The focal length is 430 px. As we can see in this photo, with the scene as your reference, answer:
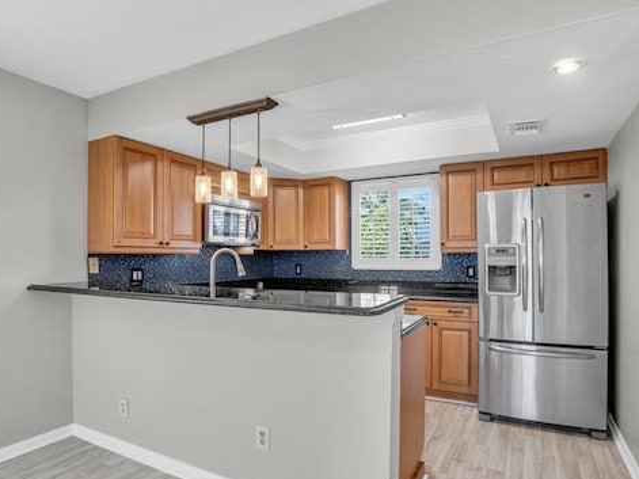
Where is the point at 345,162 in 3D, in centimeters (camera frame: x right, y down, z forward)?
(25, -77, 439)

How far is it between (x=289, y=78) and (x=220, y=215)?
1.86m

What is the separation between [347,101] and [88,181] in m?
2.01

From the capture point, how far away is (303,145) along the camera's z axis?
452 cm

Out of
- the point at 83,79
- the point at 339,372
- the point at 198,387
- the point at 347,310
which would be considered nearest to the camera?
the point at 347,310

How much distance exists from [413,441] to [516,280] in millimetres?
1637

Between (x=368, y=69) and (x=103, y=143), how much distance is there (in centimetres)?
204

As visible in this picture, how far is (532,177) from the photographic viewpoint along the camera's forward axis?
3.78 metres

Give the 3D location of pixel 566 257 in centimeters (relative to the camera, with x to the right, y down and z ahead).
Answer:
(177, 13, 316)

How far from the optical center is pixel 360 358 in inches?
76.5

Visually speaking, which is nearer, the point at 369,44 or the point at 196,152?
the point at 369,44

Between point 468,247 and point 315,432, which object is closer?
point 315,432

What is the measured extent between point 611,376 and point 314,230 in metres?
2.96

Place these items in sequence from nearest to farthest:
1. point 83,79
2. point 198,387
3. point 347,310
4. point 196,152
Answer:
1. point 347,310
2. point 198,387
3. point 83,79
4. point 196,152

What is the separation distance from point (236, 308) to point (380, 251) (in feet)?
9.37

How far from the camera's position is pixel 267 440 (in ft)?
7.09

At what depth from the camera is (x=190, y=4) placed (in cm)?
202

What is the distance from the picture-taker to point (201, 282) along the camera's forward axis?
4377 millimetres

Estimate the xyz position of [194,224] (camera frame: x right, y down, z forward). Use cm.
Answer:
(-108, -13, 369)

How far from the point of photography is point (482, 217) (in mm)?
3487

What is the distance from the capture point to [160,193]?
132 inches

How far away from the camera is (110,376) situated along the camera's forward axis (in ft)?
9.16

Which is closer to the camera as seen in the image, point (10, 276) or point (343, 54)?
point (343, 54)
